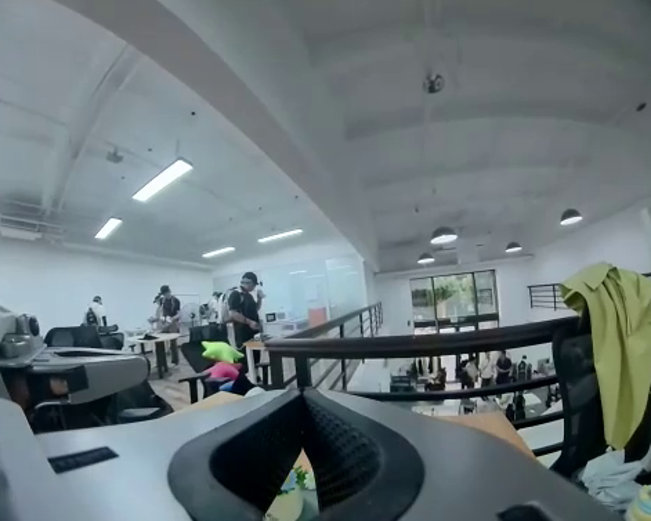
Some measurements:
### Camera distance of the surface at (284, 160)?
1.40 m

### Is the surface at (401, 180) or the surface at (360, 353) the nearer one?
The surface at (360, 353)

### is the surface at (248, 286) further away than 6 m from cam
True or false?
False

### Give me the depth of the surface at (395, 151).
3.42 m

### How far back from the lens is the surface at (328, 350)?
0.80 m

